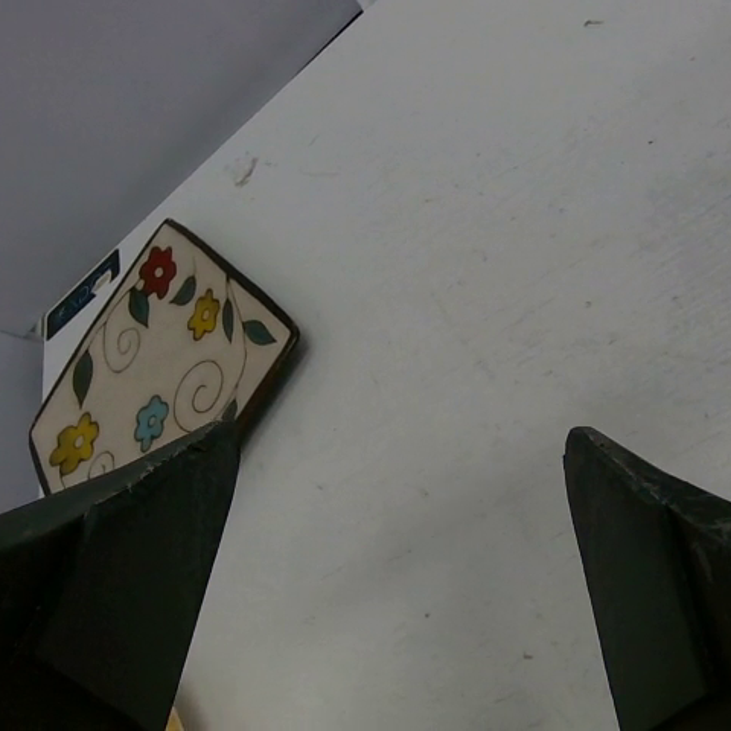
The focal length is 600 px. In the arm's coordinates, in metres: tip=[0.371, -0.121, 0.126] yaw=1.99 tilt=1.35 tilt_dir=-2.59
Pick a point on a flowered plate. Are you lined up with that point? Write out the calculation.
Flowered plate: at (189, 346)
Spot straight below the gripper: (556, 517)
Error right in the image ~ -0.241 m
Error up in the image ~ 0.135 m
Image right, in the arm's axes = (cos(yaw), sin(yaw)) = (cos(1.99), sin(1.99)) = (-0.407, 0.913)
Image up, in the arm's axes = (-sin(yaw), cos(yaw)) = (-0.913, -0.407)
Move = error right * image right + error up * image up = -0.241 * (-0.407, 0.913) + 0.135 * (-0.913, -0.407) = (-0.025, -0.275) m
New position = tip + move = (0.371, -0.121) + (-0.025, -0.275) = (0.346, -0.396) m
Length of the move = sqrt((-0.025)**2 + (-0.275)**2) = 0.276 m
Lined up (within 0.02 m)? 0.276 >= 0.02, so no
